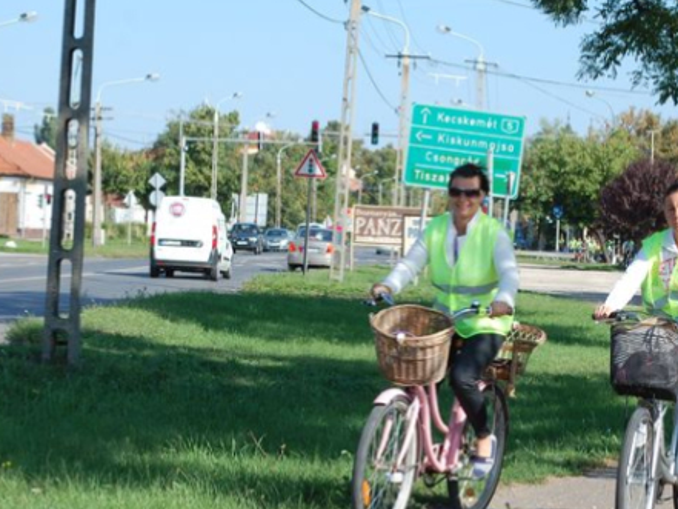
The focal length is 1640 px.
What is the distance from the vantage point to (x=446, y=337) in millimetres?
7894

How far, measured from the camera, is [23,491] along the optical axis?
8.46 meters

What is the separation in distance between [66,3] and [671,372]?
25.6 feet

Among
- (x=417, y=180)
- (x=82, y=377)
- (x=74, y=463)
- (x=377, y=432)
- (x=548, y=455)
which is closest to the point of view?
(x=377, y=432)

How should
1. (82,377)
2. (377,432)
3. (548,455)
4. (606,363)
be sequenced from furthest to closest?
1. (606,363)
2. (82,377)
3. (548,455)
4. (377,432)

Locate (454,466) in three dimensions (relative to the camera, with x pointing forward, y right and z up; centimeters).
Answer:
(844, 60, -110)

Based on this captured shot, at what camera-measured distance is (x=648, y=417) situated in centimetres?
790

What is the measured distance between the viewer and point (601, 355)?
2203 centimetres

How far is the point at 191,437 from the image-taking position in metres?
10.7

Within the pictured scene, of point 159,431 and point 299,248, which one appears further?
point 299,248

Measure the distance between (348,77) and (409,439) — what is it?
33.0m

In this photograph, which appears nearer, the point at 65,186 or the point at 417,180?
the point at 65,186

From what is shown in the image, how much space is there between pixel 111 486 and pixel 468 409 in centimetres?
193

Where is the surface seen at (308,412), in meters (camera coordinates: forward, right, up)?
(12.58, -0.24, -1.22)

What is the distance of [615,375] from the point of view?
7.88m

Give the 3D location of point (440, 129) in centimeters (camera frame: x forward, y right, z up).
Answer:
(3966, 246, 301)

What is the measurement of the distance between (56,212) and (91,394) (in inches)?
83.2

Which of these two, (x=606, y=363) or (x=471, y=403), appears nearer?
(x=471, y=403)

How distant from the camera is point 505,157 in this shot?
130ft

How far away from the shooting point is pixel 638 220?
7400 cm

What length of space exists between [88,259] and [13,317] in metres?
36.1

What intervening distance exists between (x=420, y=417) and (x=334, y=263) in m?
33.0

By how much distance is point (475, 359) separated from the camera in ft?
27.0
